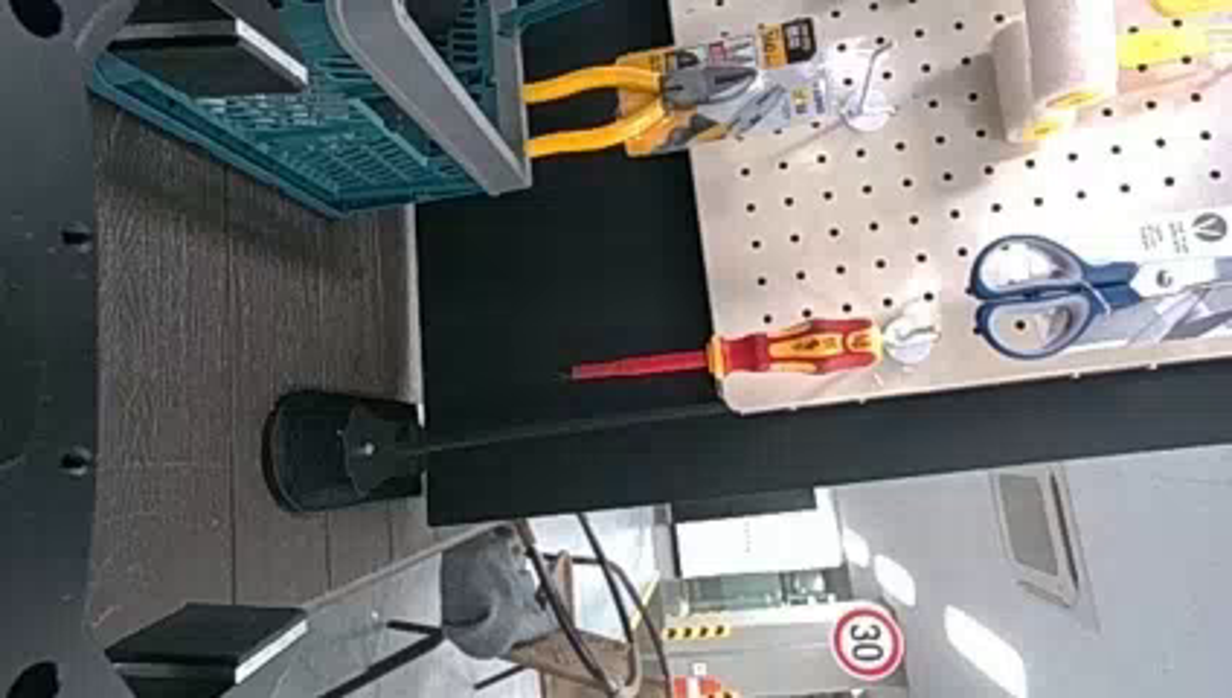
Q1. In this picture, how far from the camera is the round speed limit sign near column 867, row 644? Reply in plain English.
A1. The camera is separated from the round speed limit sign near column 867, row 644 by 3976 millimetres.

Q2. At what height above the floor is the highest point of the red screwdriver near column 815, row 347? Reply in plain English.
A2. The top of the red screwdriver near column 815, row 347 is 354 millimetres above the floor.

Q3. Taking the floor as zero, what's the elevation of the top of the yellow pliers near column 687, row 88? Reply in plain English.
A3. Measured up from the floor, the highest point of the yellow pliers near column 687, row 88 is at 304 millimetres.

